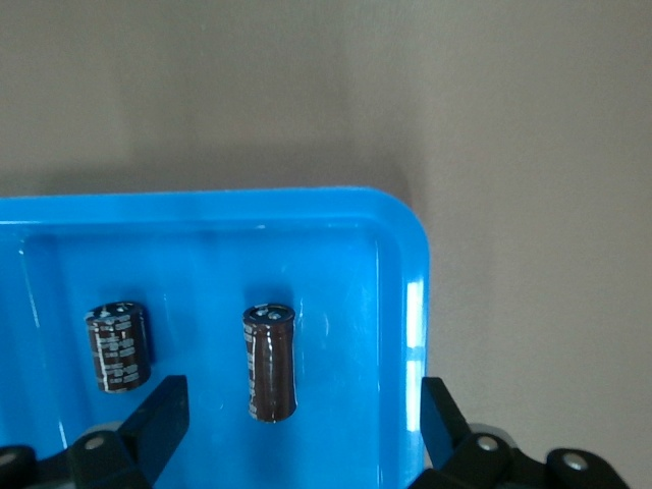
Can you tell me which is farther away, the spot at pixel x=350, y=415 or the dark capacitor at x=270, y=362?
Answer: the spot at pixel x=350, y=415
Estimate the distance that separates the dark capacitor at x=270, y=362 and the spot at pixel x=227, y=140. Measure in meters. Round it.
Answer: 0.12m
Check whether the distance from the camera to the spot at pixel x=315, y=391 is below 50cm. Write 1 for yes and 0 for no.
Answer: 1
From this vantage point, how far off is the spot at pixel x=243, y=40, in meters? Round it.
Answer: 0.20m
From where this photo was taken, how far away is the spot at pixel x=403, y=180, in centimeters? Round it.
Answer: 22cm
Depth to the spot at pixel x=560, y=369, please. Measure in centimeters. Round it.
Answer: 24cm
